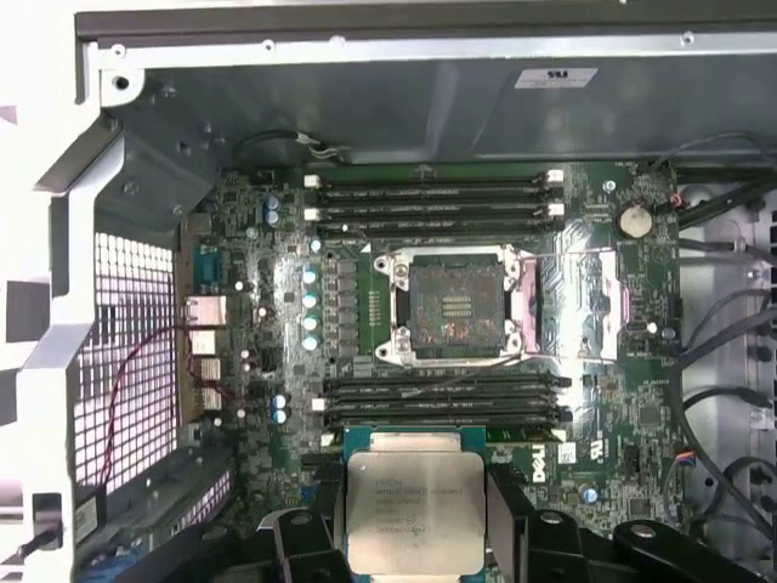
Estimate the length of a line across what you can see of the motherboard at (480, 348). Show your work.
Real size: about 29.9 cm
Endpoints: (192, 348), (678, 348)
Size in the image = 678 - 192 = 486 px
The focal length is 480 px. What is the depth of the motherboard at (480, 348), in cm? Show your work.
Distance from the camera = focal length * real size / size in the image = 480 * 29.9 / 486 = 29.5 cm
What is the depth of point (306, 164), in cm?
30.6
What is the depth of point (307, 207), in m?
0.31
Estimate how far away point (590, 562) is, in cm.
9.8
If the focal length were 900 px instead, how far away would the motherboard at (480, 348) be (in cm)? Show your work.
Distance from the camera = focal length * real size / size in the image = 900 * 29.9 / 486 = 55.4 cm
